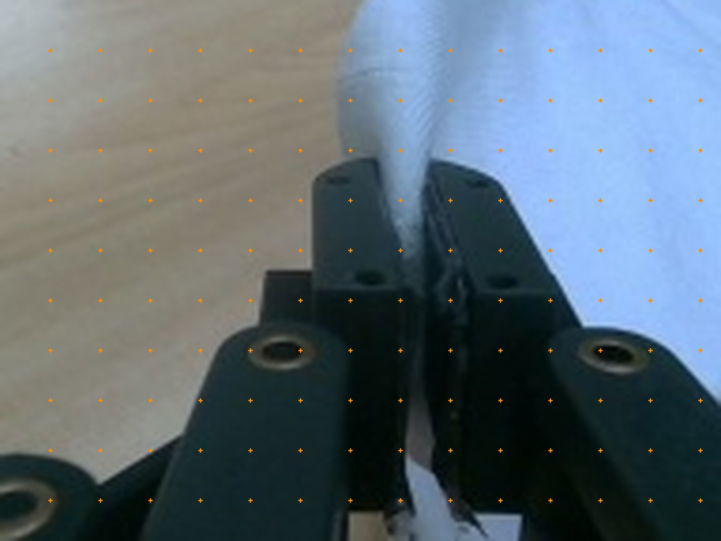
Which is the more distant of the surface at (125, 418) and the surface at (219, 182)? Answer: The surface at (219, 182)
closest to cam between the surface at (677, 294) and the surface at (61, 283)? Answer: The surface at (677, 294)
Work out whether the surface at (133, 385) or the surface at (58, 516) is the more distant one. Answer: The surface at (133, 385)
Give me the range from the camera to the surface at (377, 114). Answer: 0.12 metres
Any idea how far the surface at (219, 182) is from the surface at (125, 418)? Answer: 0.07 metres
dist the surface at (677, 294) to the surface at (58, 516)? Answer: 0.12 metres
